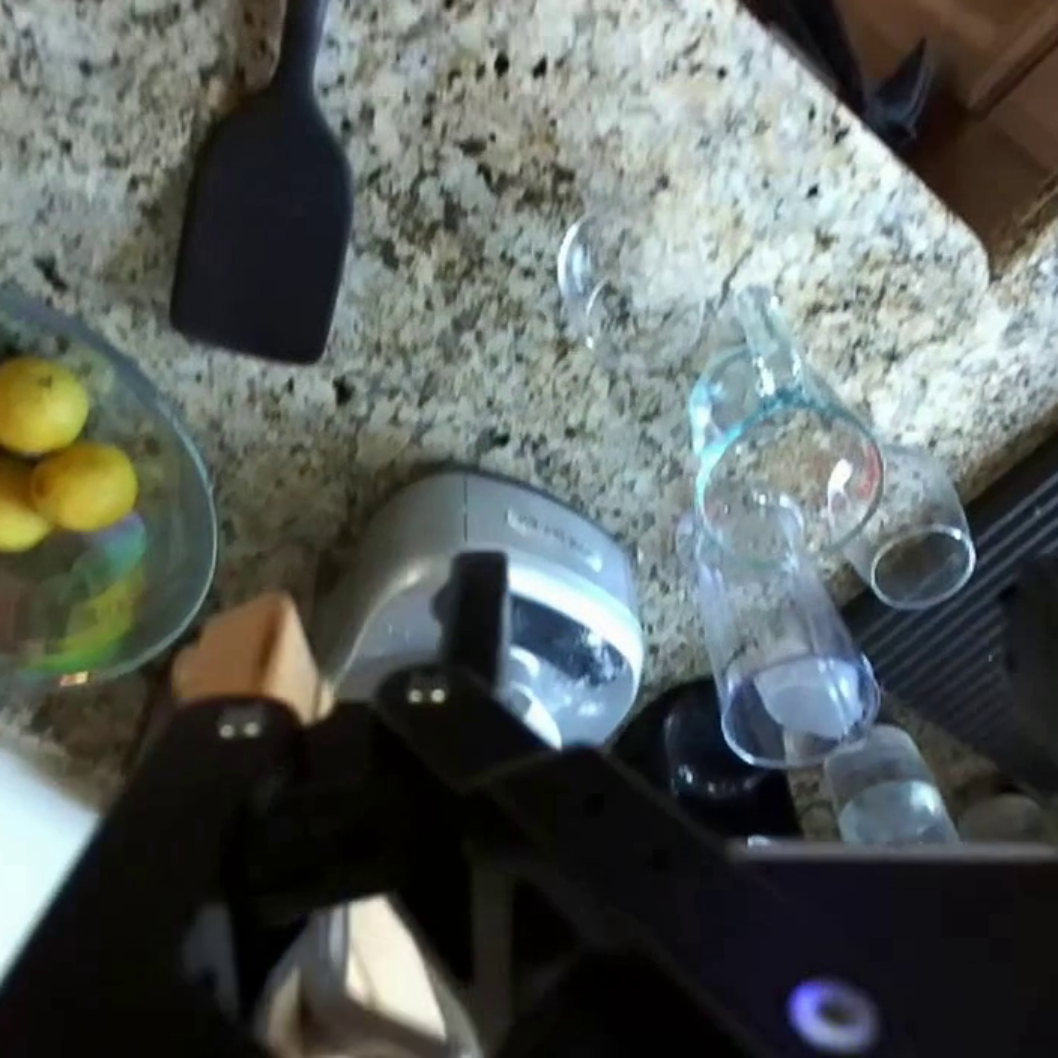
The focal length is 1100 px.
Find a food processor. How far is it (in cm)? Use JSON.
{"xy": [459, 511], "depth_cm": 71.3}
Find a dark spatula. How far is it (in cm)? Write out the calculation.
Pixel: (265, 226)
Opposite edges: (202, 149), (350, 177)
Span in the image = √((350 − 202)² + (177 − 149)²) = 151 px
True span ≈ 8.2 cm
Distance from the camera = focal length × true span / span in the image = 1100 × 8.2 / 151 = 59.7 cm
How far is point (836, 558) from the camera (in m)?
0.82
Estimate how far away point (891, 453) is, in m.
0.78
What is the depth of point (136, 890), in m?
0.09
